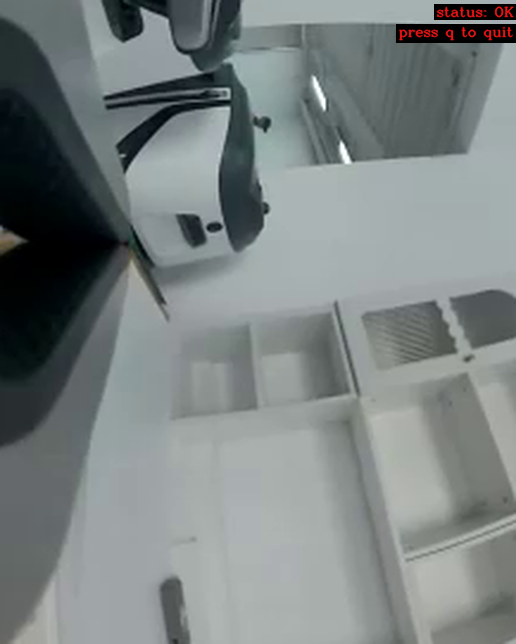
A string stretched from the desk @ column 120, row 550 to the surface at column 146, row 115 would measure 111.6 centimetres.
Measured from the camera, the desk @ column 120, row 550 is 59.8 centimetres away.
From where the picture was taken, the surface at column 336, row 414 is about 104.7 centimetres away.
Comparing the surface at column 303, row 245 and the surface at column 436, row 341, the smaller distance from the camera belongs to the surface at column 436, row 341.
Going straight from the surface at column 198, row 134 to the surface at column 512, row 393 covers 137.0 centimetres.
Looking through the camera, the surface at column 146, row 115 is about 99.2 centimetres away.
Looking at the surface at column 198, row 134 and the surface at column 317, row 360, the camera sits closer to the surface at column 198, row 134.
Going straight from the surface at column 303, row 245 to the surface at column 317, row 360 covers 53.9 centimetres.
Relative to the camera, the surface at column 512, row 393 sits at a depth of 108.5 centimetres.
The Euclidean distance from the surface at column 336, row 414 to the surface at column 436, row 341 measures 36.2 centimetres.
